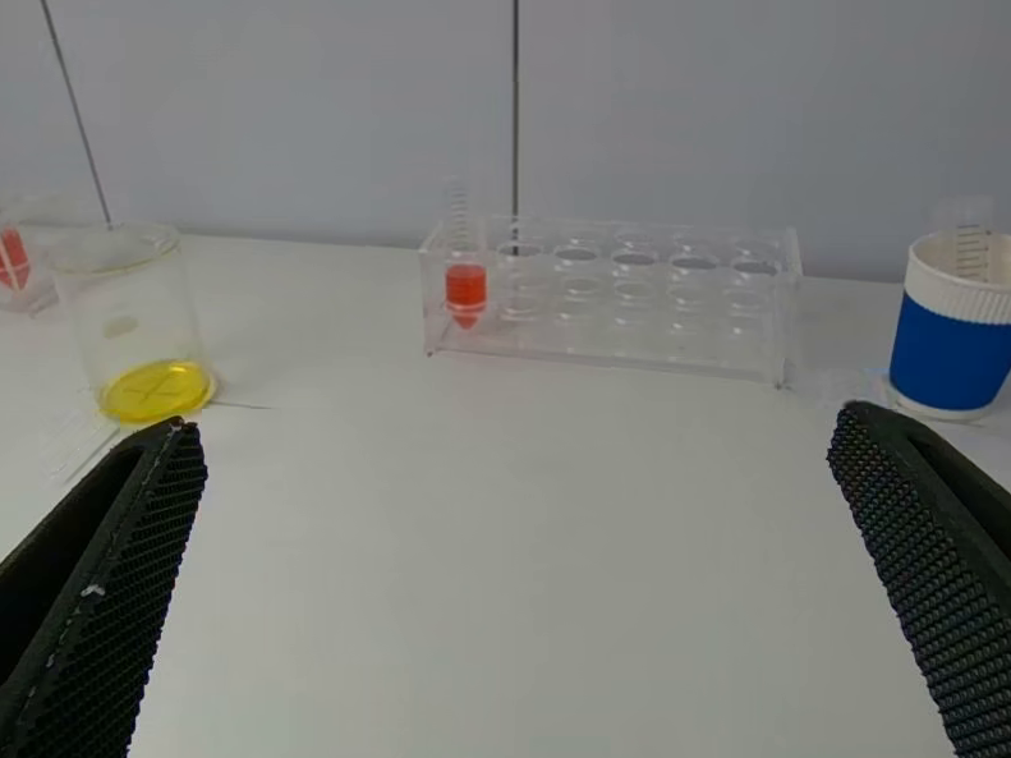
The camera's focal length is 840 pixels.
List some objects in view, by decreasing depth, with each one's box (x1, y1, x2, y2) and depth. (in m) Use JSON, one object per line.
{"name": "clear plastic test tube", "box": [444, 176, 487, 330], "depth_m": 0.557}
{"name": "clear test tube rack", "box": [419, 216, 803, 387], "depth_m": 0.551}
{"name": "clear plastic cup", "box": [45, 225, 216, 424], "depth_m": 0.463}

